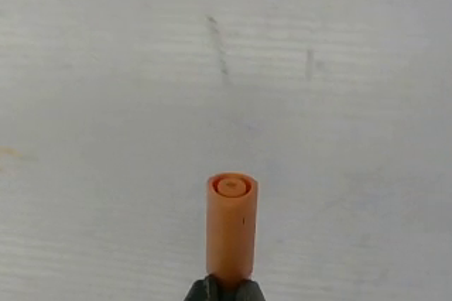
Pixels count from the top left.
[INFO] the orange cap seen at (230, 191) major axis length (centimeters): 3
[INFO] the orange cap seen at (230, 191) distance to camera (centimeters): 13
